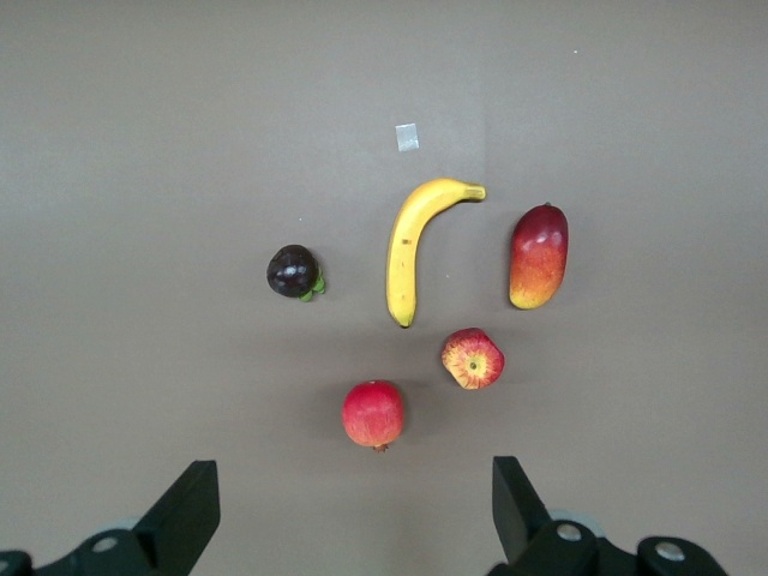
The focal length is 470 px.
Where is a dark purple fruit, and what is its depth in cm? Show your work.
Position in the image: (294, 275)
Edge pixels: (271, 286), (317, 262)
Size in pixels = √((317 − 271)² + (286 − 262)²) = 52 px
True size ≈ 5.9 cm
Distance from the camera = focal length × true size ÷ size in pixels = 470 × 5.9 ÷ 52 = 53.3 cm
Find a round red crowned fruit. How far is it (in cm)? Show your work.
Position in the image: (372, 411)
Edge pixels: (373, 381), (373, 448)
Size in pixels = 448 − 381 = 67 px
True size ≈ 7.8 cm
Distance from the camera = focal length × true size ÷ size in pixels = 470 × 7.8 ÷ 67 = 54.7 cm
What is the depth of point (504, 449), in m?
0.608
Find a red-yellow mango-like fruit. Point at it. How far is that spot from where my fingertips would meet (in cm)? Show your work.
Where the fingertips would meet: pixel (358, 469), depth ≈ 16.4 cm
Red-yellow mango-like fruit: pixel (540, 237), depth ≈ 51.1 cm
Forward = object depth − fingertip depth = 51.1 − 16.4 = 34.7 cm
Right of the fingertips ≈ 17.8 cm
Down from the fingertips ≈ -12.4 cm
Total distance = √(forward² + right² + down²) = √(34.7² + 17.8² + (-12.4)²) = 40.9 cm
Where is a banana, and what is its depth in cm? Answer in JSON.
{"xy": [438, 195], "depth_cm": 52.8}
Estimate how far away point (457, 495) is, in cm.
62.2
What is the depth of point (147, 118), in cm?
56.2
